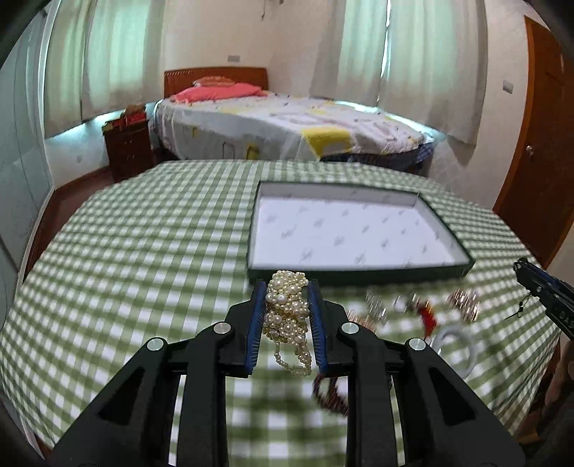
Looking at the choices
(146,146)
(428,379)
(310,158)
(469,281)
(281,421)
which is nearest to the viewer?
(428,379)

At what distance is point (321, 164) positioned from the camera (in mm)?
594

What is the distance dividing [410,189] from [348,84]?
5.506 feet

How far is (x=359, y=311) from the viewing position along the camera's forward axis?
0.224m

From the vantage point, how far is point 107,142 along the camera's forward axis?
1.334m

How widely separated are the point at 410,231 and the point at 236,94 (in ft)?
6.797

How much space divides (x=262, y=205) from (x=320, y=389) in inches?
11.58

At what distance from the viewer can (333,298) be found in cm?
23.7

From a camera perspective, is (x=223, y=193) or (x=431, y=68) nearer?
(x=223, y=193)

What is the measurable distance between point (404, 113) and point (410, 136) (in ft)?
1.359

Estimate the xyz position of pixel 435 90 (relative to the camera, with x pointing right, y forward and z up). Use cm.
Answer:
(110.3, 110.9, 105.3)

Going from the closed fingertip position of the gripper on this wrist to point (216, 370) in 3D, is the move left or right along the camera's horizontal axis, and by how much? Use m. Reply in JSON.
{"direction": "left", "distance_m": 0.021}

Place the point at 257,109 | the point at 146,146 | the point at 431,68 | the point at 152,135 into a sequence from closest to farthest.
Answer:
the point at 257,109
the point at 431,68
the point at 146,146
the point at 152,135

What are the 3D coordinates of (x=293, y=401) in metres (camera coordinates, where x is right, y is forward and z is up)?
(0.006, 0.146, -0.141)

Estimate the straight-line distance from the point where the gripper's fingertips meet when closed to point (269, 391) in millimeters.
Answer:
103

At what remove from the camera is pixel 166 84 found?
165.3cm

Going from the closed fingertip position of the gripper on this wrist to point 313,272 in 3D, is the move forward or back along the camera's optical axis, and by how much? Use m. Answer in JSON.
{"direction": "forward", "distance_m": 0.095}

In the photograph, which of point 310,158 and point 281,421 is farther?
point 310,158

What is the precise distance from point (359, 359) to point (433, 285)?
10.53 inches

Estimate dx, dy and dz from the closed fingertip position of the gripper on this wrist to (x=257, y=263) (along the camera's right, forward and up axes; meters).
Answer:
(-0.036, 0.139, -0.003)

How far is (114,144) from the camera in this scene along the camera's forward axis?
4.585ft

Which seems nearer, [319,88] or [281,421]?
[281,421]

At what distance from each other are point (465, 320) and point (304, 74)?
2.620 meters

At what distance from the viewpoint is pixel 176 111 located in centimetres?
129.1

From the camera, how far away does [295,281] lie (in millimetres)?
126

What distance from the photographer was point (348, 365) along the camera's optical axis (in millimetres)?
62

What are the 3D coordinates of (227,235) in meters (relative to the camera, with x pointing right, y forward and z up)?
(-0.085, 0.310, -0.005)
